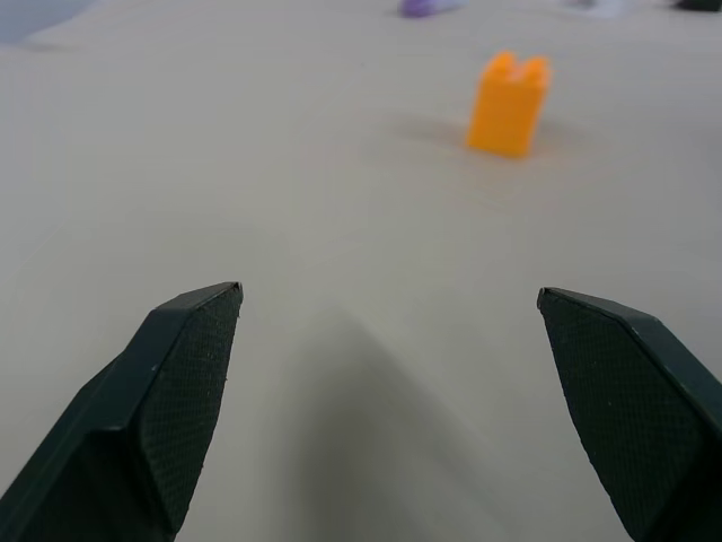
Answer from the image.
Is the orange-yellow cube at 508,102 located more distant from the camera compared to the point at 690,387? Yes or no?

yes

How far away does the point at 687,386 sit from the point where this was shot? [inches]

2.4 in

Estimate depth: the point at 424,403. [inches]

5.0 in

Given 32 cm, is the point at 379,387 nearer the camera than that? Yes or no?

yes

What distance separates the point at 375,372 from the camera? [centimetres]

13.5 cm

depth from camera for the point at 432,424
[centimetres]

12.3 cm

